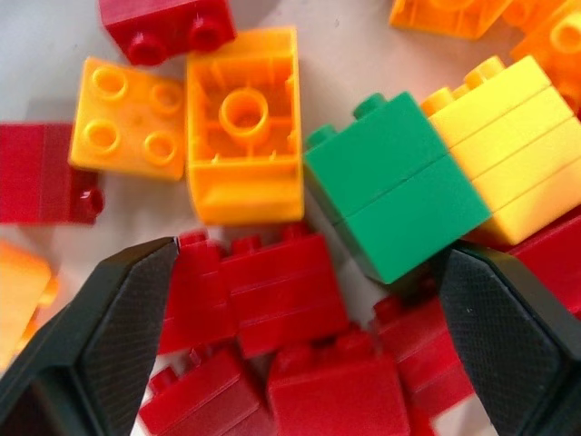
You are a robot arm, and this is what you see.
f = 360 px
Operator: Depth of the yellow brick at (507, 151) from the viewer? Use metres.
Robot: 0.088 m.
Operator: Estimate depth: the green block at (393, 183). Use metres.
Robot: 0.086 m.
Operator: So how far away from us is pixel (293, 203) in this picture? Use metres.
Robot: 0.093 m.
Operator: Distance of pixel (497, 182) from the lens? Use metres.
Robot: 0.088 m.
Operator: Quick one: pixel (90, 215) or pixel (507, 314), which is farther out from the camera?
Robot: Pixel (90, 215).
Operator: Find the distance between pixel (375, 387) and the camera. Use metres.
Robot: 0.087 m.
